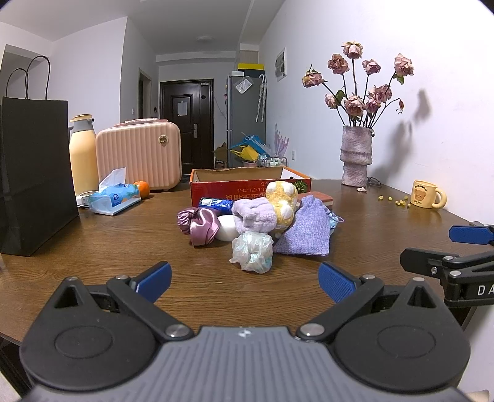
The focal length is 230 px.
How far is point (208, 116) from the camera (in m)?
4.716
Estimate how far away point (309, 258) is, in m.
0.361
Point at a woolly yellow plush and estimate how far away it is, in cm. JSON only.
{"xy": [282, 194], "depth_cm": 41.5}
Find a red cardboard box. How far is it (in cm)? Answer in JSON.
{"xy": [235, 183], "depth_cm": 58.3}
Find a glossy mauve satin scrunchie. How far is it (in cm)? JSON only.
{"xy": [198, 222], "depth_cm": 39.5}
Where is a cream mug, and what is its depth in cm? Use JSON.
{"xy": [424, 191], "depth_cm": 58.8}
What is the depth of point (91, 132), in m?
0.692
